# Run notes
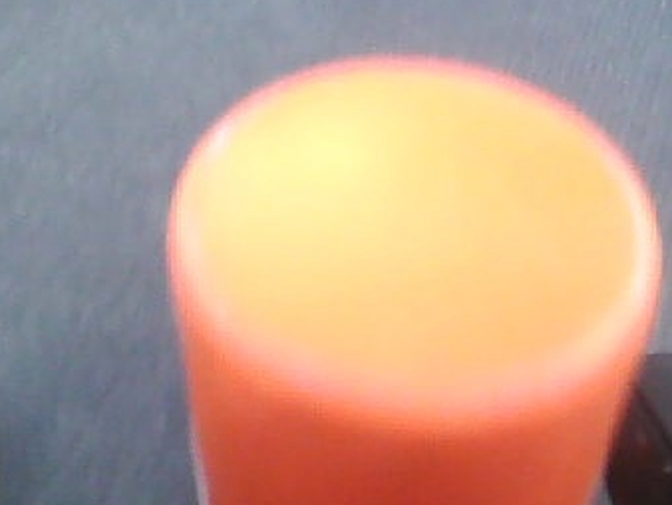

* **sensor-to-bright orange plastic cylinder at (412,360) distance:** 6.9 centimeters
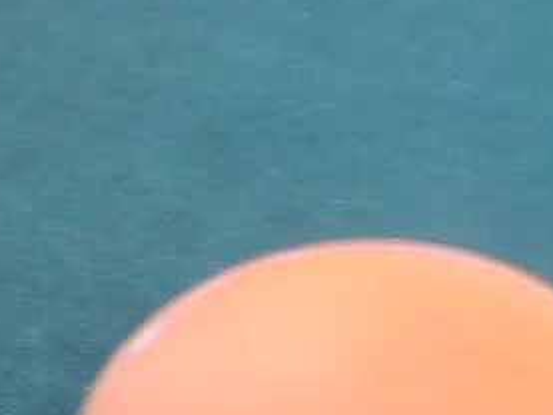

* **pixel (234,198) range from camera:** 26.9 centimeters
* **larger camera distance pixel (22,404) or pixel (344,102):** pixel (344,102)
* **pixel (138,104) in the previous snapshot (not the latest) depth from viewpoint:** 22.9 centimeters
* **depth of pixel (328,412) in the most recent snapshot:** 7.9 centimeters
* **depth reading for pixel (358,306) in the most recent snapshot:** 8.8 centimeters
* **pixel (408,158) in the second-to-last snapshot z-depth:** 8.5 centimeters
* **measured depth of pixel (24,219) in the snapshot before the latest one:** 20.5 centimeters
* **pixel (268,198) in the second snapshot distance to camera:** 26.8 centimeters
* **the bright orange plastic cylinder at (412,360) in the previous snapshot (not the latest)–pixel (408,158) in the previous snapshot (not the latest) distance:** 2.2 centimeters
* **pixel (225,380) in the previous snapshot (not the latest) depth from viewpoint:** 7.5 centimeters
